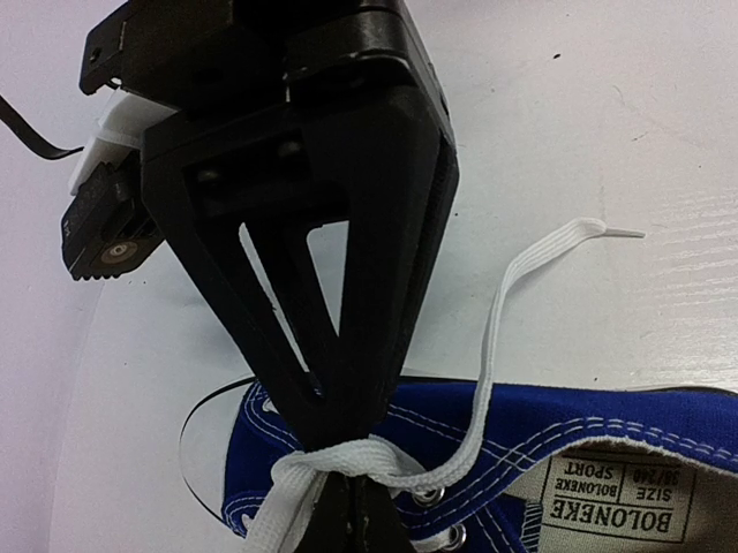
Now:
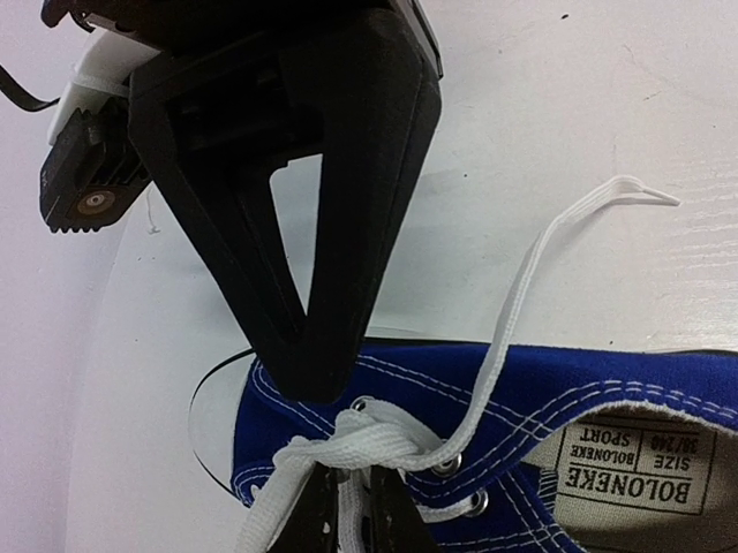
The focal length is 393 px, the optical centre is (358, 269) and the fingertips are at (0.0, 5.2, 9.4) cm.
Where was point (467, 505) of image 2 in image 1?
[445, 539]
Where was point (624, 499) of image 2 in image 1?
[607, 529]
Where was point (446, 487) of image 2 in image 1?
[427, 518]
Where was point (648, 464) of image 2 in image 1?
[631, 496]
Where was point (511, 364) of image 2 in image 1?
[497, 402]
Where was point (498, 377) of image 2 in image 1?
[485, 414]
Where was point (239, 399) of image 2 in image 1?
[231, 429]
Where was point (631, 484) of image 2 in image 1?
[614, 515]
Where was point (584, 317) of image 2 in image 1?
[569, 354]
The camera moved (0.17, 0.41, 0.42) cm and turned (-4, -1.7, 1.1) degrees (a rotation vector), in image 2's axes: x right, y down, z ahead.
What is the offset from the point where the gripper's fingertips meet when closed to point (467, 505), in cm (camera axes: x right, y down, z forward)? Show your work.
In image 1: (445, 539)
Lens distortion: too large to triangulate
Depth by eye ≈ 7.6 cm
Right of the camera ≈ 2.5 cm
Down from the camera ≈ 5.4 cm
Offset = (right, down, depth) − fingertips = (2.5, 5.4, 7.6) − (0.0, 5.2, 9.4) = (2.5, 0.2, -1.8) cm
Would closing now pinch that exact spot? maybe
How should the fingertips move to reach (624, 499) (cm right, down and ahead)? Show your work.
In image 1: (607, 529)
Lens distortion: too large to triangulate
Depth by eye ≈ 8.4 cm
Right of the camera ≈ 7.8 cm
Down from the camera ≈ 6.8 cm
Offset = (right, down, depth) − fingertips = (7.8, 6.8, 8.4) − (0.0, 5.2, 9.4) = (7.8, 1.6, -1.0) cm
Would closing now pinch that exact spot? no
